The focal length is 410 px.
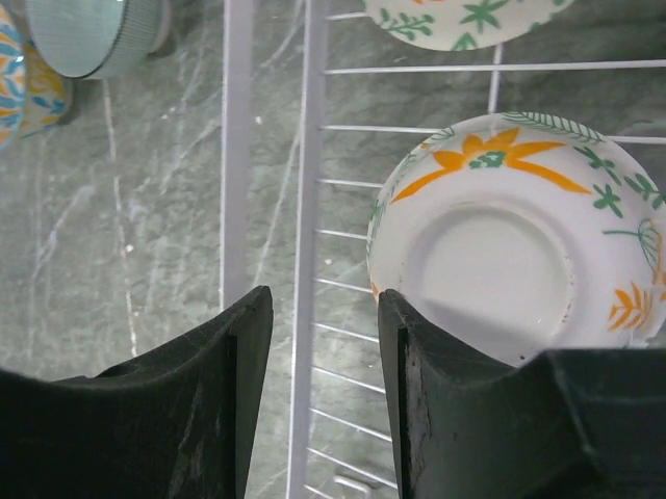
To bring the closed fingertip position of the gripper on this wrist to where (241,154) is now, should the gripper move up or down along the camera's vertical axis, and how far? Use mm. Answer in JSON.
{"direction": "up", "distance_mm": 54}

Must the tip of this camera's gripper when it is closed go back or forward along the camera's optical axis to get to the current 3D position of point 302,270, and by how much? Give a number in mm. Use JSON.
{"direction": "forward", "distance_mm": 123}

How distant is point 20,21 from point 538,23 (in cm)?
36.3

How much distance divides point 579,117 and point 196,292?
0.935ft

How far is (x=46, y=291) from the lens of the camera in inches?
17.15

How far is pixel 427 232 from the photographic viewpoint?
5.38 inches

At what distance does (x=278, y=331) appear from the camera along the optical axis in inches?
11.63

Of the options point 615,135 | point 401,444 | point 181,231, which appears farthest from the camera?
point 181,231

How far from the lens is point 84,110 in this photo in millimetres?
365

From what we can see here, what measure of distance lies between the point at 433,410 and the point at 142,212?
337mm

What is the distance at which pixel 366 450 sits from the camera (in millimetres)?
274

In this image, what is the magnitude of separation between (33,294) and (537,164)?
1.707 ft

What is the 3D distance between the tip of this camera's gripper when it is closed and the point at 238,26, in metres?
0.105

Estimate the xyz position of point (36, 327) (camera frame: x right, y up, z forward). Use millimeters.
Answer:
(-341, -92, 454)

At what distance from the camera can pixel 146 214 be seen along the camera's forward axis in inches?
13.55

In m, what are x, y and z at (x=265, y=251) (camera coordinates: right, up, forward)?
(-0.053, -0.003, 0.291)

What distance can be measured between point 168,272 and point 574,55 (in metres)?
0.317

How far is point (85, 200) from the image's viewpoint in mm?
381

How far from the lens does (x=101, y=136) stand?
0.359 m

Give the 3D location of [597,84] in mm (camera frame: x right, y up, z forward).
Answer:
(120, 76, 189)

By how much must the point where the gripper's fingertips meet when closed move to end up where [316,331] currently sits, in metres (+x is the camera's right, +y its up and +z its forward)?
(-0.013, -0.041, 0.130)

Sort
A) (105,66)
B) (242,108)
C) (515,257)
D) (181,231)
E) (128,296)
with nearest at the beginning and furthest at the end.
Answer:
(515,257)
(242,108)
(105,66)
(181,231)
(128,296)

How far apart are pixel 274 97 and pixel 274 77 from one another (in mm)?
13

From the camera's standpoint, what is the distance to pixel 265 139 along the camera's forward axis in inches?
10.97

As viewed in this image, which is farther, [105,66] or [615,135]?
[105,66]

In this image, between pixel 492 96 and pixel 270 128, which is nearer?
pixel 492 96

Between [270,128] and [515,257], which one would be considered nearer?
[515,257]
